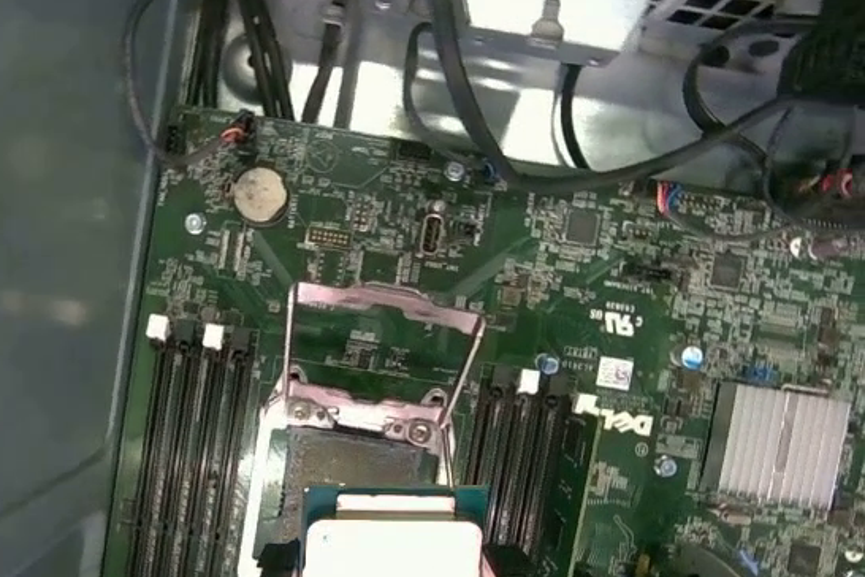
Shifting the silver heatsink at column 778, row 444 which way, left or right in the camera view, would widen the horizontal gap between it and the open socket at column 350, row 471?
Answer:
right
Which border of the image, right or left, is nearer to the silver heatsink at column 778, row 444?
Answer:
right
